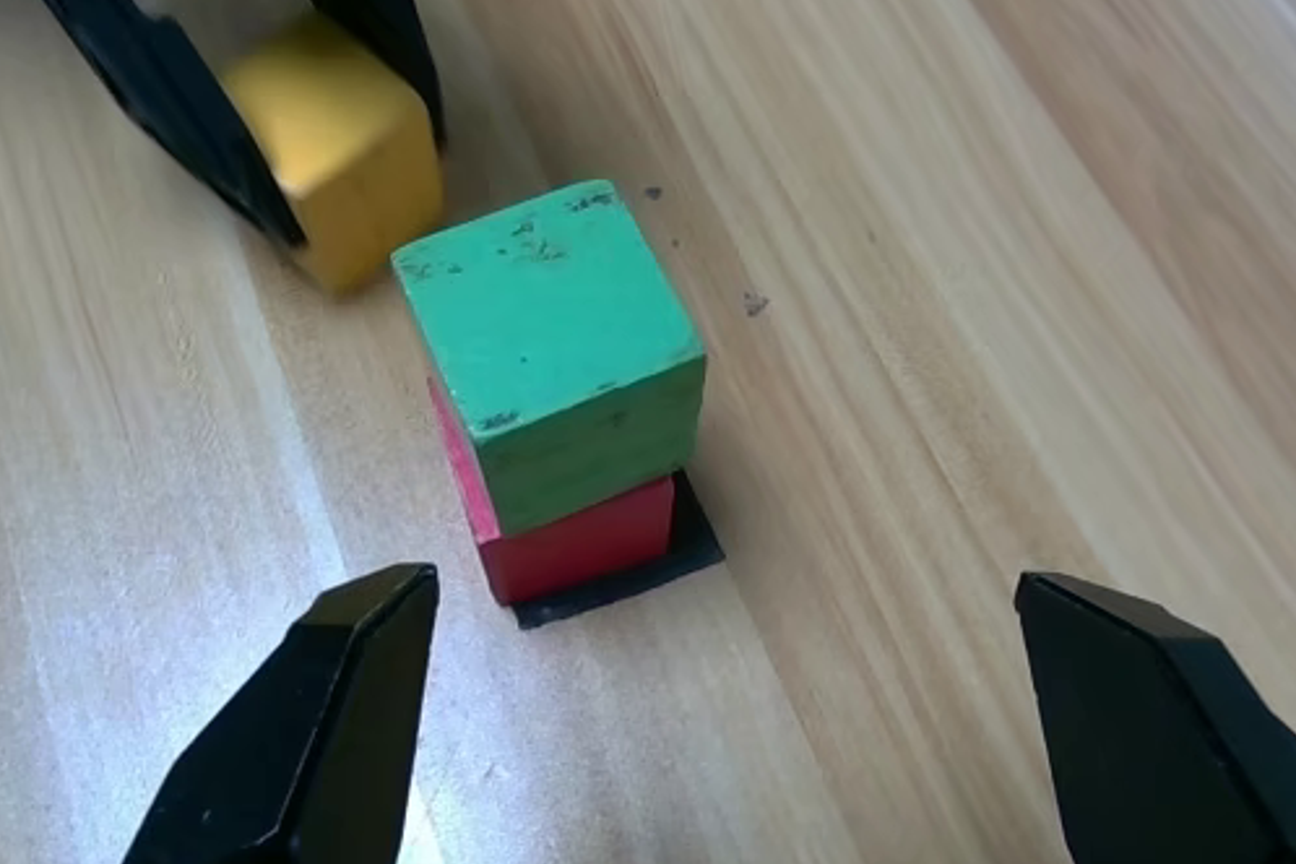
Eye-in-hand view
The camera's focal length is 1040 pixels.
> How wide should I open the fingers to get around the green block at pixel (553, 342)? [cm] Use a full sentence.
From the image, the width of the green block at pixel (553, 342) is estimated at 3.9 centimeters.
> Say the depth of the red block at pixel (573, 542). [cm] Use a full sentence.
In camera coordinates, the red block at pixel (573, 542) has a depth of 20.5 centimeters.
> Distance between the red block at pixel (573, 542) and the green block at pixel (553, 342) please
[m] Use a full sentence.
The straight-line distance between the red block at pixel (573, 542) and the green block at pixel (553, 342) is 0.056 meters.
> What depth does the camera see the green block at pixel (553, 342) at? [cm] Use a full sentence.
The camera is separated from the green block at pixel (553, 342) by 15.8 centimeters.
